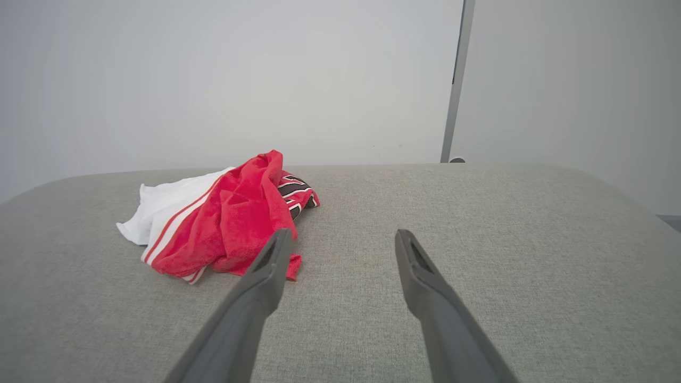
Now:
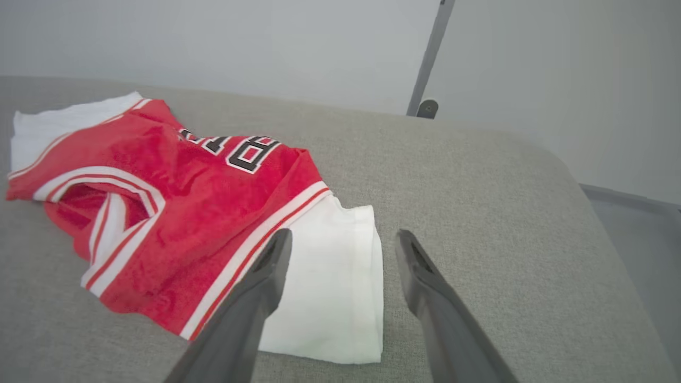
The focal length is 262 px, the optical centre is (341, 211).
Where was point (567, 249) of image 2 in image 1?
[636, 232]
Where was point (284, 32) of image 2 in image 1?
[331, 121]
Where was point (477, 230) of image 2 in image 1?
[544, 225]
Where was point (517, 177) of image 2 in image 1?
[564, 188]
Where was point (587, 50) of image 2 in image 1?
[587, 93]
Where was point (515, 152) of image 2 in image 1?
[553, 172]
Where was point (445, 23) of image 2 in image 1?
[458, 94]
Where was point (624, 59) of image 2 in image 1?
[624, 94]
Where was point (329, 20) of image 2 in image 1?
[366, 107]
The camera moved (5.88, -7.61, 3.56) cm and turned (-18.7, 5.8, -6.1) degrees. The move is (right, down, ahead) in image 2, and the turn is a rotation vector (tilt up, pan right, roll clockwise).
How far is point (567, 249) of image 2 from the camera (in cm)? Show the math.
In image 1: (636, 232)
Lens distortion: too large to triangulate
Depth by eye ≈ 26.1 cm
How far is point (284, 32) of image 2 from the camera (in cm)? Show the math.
In image 1: (331, 121)
Lens distortion: small
Without the rotation = (331, 121) rotated by (18.7, -5.8, 6.1) degrees = (316, 5)
Disparity in x = 316 − 284 = 32 px
Pixels from centre = 316 − 341 = -25 px
Depth = (focal length × move right − pixels from centre × move ahead) ÷ disparity = (262 × 5.88 − (-25) × 3.56) ÷ 32 = (1540.56 − (-89)) ÷ 32 = 1629.56 ÷ 32 = 50.9 cm
